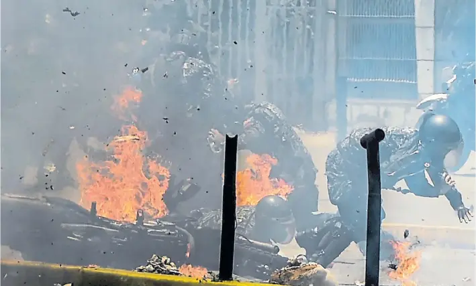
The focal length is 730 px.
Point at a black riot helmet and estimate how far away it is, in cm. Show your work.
Position in the image: (441, 138)
Edges: (426, 114), (456, 163)
Apparent size = √((456 - 426)² + (163 - 114)²) = 57 px
Physical size ≈ 34.0 cm
Distance from the camera = focal length × physical size / apparent size = 730 × 34.0 / 57 = 435.4 cm
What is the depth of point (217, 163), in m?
4.298
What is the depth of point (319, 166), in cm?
429.6
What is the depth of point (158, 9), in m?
4.357
